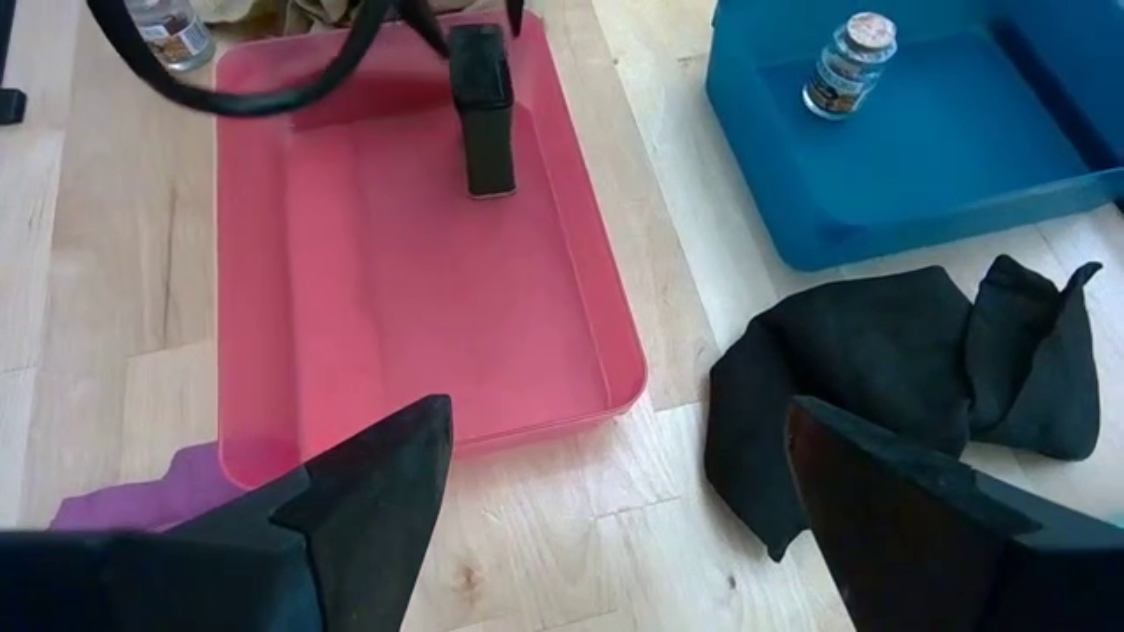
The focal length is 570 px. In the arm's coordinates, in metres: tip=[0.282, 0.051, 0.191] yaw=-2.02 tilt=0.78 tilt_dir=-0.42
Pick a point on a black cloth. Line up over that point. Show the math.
Black cloth: at (954, 369)
Going straight down, the gripper lands at: (597, 514)
Error right in the picture ≈ 0.174 m
Error up in the picture ≈ 0.063 m
Picture right, in the arm's axes = (cos(yaw), sin(yaw)) = (cos(-2.02), sin(-2.02)) = (-0.434, -0.901)
Picture up, in the arm's axes = (-sin(yaw), cos(yaw)) = (0.901, -0.434)
Move = error right × picture right + error up × picture up = 0.174 × (-0.434, -0.901) + 0.063 × (0.901, -0.434) = (-0.019, -0.184) m
Target = tip + move = (0.282, 0.051) + (-0.019, -0.184) = (0.263, -0.133) m
Length of the move = √((-0.019)² + (-0.184)²) = 0.185 m
Already lined up (within 0.02 m)? 0.185 ≥ 0.02, so no
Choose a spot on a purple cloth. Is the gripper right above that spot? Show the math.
Purple cloth: at (153, 506)
Going straight down, the gripper lands at: (597, 514)
Error right in the picture ≈ -0.211 m
Error up in the picture ≈ -0.001 m
Picture right, in the arm's axes = (cos(yaw), sin(yaw)) = (cos(-2.02), sin(-2.02)) = (-0.434, -0.901)
Picture up, in the arm's axes = (-sin(yaw), cos(yaw)) = (0.901, -0.434)
Move = error right × picture right + error up × picture up = -0.211 × (-0.434, -0.901) + (-0.001) × (0.901, -0.434) = (0.091, 0.191) m
Target = tip + move = (0.282, 0.051) + (0.091, 0.191) = (0.373, 0.242) m
Length of the move = √(0.091² + 0.191²) = 0.212 m
Lined up (within 0.02 m)? 0.212 ≥ 0.02, so no
